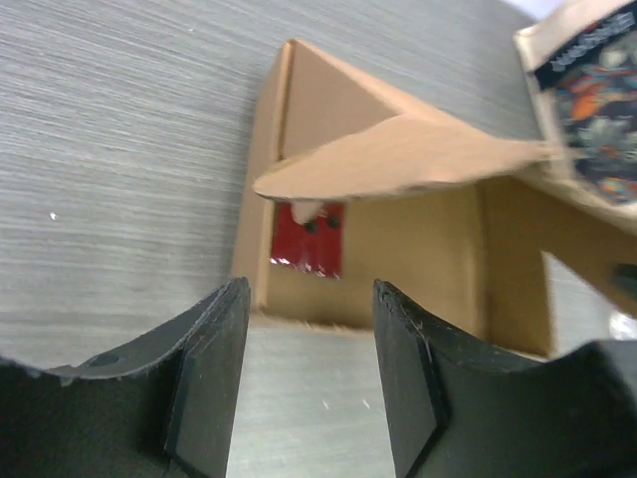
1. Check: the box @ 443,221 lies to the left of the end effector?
no
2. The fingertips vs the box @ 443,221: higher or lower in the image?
lower
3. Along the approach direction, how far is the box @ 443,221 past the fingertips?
about 17.3 centimeters
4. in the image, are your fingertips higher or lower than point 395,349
higher
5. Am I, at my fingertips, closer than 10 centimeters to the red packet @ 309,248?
no
